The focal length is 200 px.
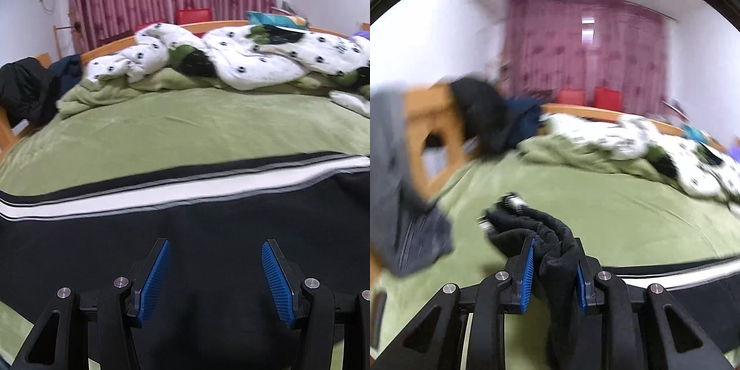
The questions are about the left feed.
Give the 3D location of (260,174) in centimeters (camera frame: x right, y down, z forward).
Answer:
(10.1, -1.4, 25.7)

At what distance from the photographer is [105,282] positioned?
0.17 meters

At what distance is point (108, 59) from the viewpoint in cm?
84.2

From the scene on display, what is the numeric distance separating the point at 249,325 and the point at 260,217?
122 millimetres

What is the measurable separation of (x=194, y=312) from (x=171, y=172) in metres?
0.20

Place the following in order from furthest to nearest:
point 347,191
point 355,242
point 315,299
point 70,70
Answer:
point 70,70 > point 347,191 > point 355,242 > point 315,299

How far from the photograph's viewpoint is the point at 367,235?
5.92 inches

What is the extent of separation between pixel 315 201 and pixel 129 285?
22.7 cm

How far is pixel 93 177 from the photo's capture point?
380 mm

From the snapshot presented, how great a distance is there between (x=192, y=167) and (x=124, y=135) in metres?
0.27

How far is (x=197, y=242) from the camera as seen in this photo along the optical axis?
0.21 metres

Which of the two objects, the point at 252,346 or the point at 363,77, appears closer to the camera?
the point at 252,346

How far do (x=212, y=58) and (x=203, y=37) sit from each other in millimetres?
174

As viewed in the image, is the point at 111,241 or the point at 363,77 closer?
the point at 111,241

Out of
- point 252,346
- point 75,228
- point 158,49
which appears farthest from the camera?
point 158,49

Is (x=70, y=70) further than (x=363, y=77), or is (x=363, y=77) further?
(x=70, y=70)

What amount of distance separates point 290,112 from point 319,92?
21.9 cm

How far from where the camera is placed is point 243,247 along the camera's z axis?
198mm

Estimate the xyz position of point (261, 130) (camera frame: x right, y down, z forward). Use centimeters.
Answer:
(15.6, -11.6, 39.2)

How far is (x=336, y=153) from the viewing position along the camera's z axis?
9.45 inches

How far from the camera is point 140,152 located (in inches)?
16.09

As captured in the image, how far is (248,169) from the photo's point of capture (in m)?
0.27

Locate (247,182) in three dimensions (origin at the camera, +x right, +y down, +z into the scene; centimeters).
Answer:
(8.0, -0.3, 25.3)
